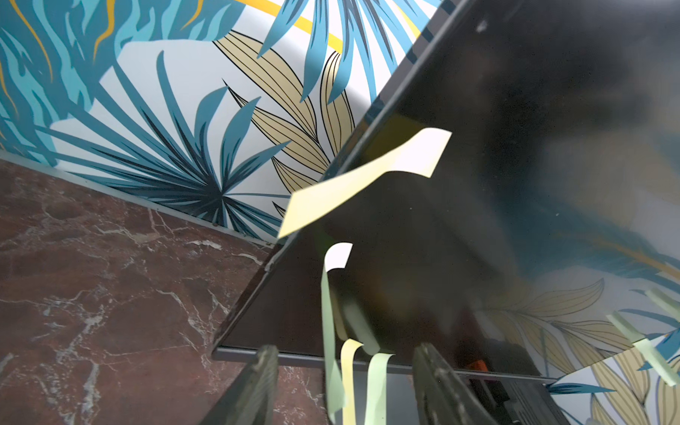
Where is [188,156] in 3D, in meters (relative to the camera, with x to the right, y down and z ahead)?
(-0.261, -0.092, 0.441)

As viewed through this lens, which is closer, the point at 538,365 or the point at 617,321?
the point at 617,321

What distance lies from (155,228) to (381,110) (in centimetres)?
46.1

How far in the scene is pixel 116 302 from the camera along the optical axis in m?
0.320

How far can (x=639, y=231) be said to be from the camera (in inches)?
6.68

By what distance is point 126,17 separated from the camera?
0.328 meters

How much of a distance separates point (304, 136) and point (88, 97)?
31.2 centimetres

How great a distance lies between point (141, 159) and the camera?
0.430 metres

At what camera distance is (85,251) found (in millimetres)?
339

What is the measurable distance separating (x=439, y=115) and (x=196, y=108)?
42.3 centimetres

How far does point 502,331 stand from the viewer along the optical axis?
25.0 cm

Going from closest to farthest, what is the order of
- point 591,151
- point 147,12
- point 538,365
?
point 591,151
point 147,12
point 538,365

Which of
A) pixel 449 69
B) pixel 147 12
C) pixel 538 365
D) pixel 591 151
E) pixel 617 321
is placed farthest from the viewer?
pixel 538 365

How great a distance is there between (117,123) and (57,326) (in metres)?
0.272

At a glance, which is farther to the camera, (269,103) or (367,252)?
(269,103)

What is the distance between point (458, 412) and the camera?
0.063m

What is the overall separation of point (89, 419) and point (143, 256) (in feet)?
0.622

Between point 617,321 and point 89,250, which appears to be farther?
point 89,250

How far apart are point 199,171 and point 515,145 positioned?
0.483 metres

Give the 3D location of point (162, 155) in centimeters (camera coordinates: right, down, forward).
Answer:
(-29.9, -9.1, 43.2)

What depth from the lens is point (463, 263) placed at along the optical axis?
16.0 centimetres

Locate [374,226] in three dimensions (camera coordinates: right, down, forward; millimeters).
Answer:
(18, 6, 125)

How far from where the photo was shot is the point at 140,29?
13.30 inches
